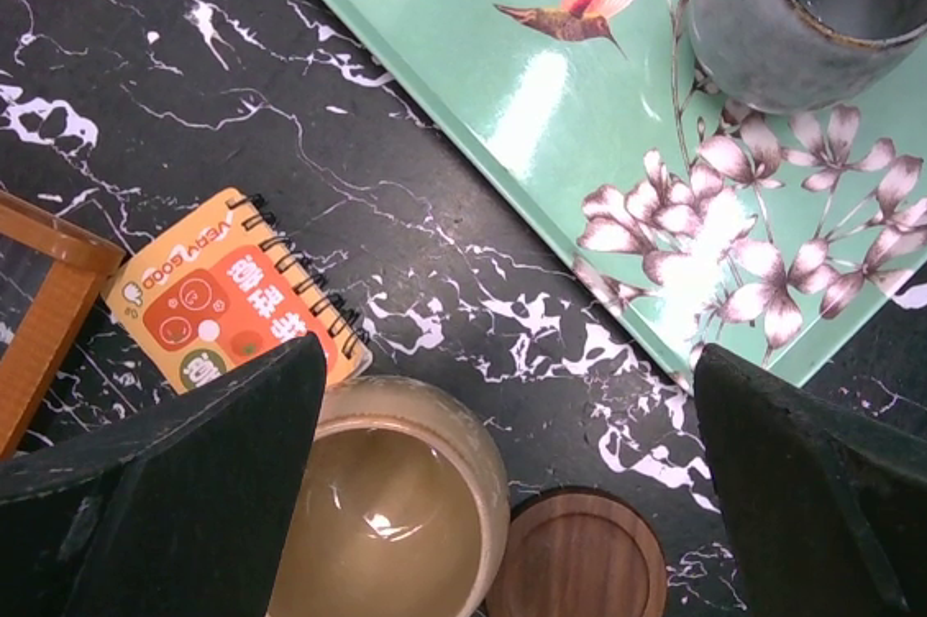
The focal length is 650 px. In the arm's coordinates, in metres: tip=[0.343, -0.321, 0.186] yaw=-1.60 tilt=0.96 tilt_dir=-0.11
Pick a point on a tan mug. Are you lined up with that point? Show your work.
Tan mug: pixel (396, 542)
Spot straight below the gripper: (473, 342)
Error right in the picture ~ -0.034 m
Error up in the picture ~ -0.089 m
Picture right, in the arm's axes = (cos(yaw), sin(yaw)) = (cos(-1.60), sin(-1.60)) = (-0.029, -1.000)
Picture up, in the arm's axes = (-sin(yaw), cos(yaw)) = (1.000, -0.029)
Move = error right * picture right + error up * picture up = -0.034 * (-0.029, -1.000) + (-0.089) * (1.000, -0.029) = (-0.088, 0.037) m
Target = tip + move = (0.343, -0.321) + (-0.088, 0.037) = (0.255, -0.284) m
Length of the move = sqrt((-0.088)**2 + 0.037**2) = 0.095 m
Lined up (within 0.02 m)? 0.095 >= 0.02, so no
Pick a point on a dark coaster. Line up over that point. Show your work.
Dark coaster: pixel (578, 594)
Spot straight below the gripper: (473, 342)
Error right in the picture ~ 0.052 m
Error up in the picture ~ -0.120 m
Picture right, in the arm's axes = (cos(yaw), sin(yaw)) = (cos(-1.60), sin(-1.60)) = (-0.029, -1.000)
Picture up, in the arm's axes = (-sin(yaw), cos(yaw)) = (1.000, -0.029)
Move = error right * picture right + error up * picture up = 0.052 * (-0.029, -1.000) + (-0.120) * (1.000, -0.029) = (-0.122, -0.049) m
Target = tip + move = (0.343, -0.321) + (-0.122, -0.049) = (0.221, -0.370) m
Length of the move = sqrt((-0.122)**2 + (-0.049)**2) = 0.131 m
Already lined up (within 0.02 m)? 0.131 >= 0.02, so no
